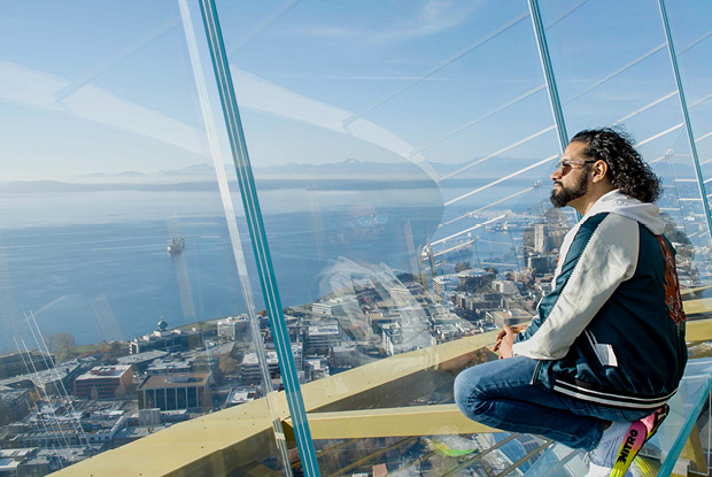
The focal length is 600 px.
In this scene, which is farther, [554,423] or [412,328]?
[412,328]

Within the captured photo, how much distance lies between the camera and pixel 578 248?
1.42 meters

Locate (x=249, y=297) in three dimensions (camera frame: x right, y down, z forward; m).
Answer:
(-0.27, 0.15, 1.56)

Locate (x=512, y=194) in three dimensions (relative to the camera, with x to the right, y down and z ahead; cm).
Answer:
(66, -18, 254)

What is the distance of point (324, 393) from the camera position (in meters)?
1.60

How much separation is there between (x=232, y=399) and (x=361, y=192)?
27.0 inches

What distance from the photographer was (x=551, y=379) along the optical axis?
4.90ft

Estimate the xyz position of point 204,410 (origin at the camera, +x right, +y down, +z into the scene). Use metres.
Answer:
(-0.35, 0.40, 1.39)

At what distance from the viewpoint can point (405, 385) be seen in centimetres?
183

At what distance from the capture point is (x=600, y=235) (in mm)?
1403

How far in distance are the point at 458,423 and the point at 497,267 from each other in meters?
0.71

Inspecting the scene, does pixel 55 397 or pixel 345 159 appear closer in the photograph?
pixel 55 397

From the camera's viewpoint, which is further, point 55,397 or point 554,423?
point 554,423

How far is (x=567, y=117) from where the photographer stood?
2.92 meters

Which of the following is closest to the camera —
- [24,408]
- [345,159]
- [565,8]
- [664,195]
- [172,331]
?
[24,408]

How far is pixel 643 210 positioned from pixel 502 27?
1.32 meters

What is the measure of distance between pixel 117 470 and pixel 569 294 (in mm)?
1049

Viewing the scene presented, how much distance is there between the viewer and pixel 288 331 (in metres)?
1.57

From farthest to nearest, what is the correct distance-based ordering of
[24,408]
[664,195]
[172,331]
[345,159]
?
[664,195]
[345,159]
[172,331]
[24,408]

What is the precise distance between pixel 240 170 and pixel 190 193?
144mm

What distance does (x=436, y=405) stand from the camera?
190cm

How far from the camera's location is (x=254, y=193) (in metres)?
1.54

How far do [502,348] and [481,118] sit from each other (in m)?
1.03
